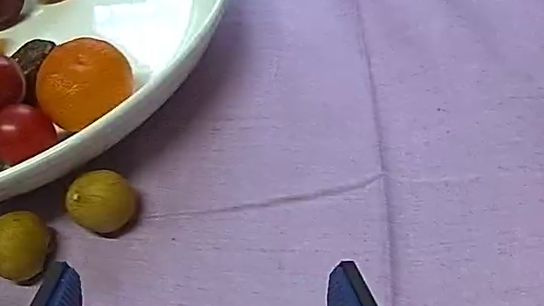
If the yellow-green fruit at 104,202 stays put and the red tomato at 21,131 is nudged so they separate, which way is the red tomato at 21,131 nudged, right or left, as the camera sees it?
Left.
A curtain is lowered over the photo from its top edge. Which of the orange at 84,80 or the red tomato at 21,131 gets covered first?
The orange.
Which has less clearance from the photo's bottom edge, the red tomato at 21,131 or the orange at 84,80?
The red tomato.
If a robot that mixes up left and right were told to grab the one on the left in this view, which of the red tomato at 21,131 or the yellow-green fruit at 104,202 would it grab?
The yellow-green fruit.
